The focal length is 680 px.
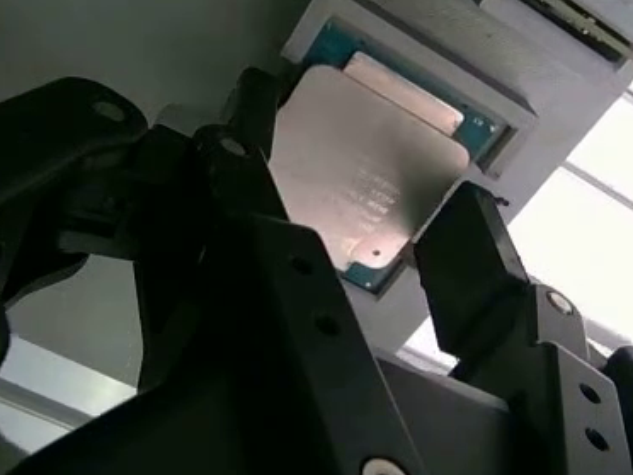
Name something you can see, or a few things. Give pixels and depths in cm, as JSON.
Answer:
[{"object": "cpu", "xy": [370, 172], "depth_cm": 15.1}]

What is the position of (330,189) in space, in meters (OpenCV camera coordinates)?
(0.003, -0.011, 0.153)

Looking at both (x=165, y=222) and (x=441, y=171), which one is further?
(x=441, y=171)

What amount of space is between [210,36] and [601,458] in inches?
4.53

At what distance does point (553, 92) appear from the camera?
0.156 metres

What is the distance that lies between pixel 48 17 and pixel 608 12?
0.119m

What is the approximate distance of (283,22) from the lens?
0.487ft

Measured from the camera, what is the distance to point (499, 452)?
0.281 ft

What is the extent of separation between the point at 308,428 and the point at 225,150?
0.056 meters

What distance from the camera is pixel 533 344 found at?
0.347ft

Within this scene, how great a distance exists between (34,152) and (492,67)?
0.340 feet

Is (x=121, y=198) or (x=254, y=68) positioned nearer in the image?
(x=121, y=198)

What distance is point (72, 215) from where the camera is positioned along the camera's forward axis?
0.100 meters

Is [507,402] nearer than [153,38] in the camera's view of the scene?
Yes

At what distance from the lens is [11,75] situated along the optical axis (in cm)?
15.5

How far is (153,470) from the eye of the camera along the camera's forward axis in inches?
2.55

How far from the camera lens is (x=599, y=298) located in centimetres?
19.6

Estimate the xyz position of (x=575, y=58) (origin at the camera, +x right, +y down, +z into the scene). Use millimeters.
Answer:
(51, -35, 130)
